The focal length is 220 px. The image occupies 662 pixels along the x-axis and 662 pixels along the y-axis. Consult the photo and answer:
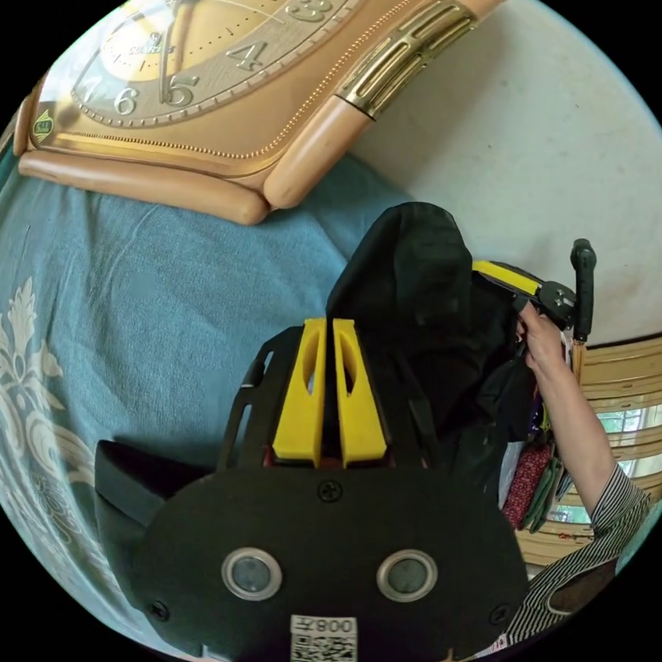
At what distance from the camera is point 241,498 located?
4.4 centimetres

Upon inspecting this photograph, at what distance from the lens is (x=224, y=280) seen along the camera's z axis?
0.195 m

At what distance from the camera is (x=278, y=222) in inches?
8.82

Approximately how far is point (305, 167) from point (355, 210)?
13.9 centimetres

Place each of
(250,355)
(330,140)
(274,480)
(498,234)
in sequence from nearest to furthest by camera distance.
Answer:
(274,480)
(330,140)
(250,355)
(498,234)

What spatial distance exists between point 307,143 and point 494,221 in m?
0.455

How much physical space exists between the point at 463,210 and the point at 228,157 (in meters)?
0.440

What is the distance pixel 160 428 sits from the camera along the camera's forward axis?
0.493 ft

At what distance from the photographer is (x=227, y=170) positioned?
0.162 meters

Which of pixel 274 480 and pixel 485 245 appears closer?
pixel 274 480

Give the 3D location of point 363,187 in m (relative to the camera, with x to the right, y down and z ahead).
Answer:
(0.051, -0.223, 0.290)

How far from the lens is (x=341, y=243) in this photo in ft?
0.856

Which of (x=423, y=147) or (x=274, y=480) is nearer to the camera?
(x=274, y=480)

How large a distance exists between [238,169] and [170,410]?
0.782 ft

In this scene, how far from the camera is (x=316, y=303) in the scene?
0.793 ft

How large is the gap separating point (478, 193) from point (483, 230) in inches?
4.65

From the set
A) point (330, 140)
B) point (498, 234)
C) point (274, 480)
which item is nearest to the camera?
point (274, 480)

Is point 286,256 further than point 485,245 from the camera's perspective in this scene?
No

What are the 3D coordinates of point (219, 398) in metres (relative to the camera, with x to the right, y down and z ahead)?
(-0.106, 0.065, 0.184)

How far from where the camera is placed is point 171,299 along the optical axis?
0.169 meters

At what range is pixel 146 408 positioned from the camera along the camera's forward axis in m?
0.147

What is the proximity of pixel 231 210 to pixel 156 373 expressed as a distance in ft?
0.551

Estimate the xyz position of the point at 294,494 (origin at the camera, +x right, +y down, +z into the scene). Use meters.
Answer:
(-0.009, 0.042, 0.046)
